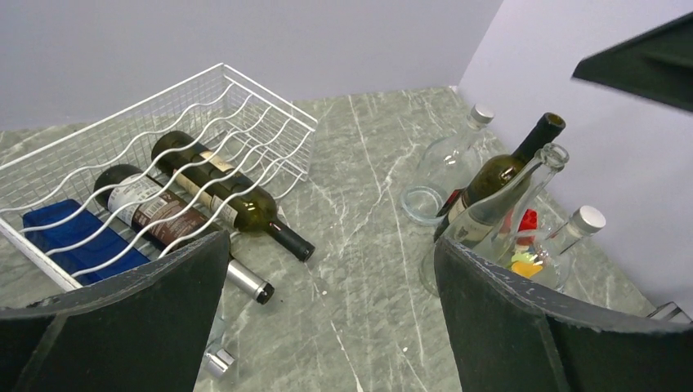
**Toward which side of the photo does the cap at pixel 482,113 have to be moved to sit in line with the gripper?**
Left

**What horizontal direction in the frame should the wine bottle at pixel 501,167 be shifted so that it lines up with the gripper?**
Left

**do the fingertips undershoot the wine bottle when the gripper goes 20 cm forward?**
Yes

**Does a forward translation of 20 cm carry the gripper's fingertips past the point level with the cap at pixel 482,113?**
No

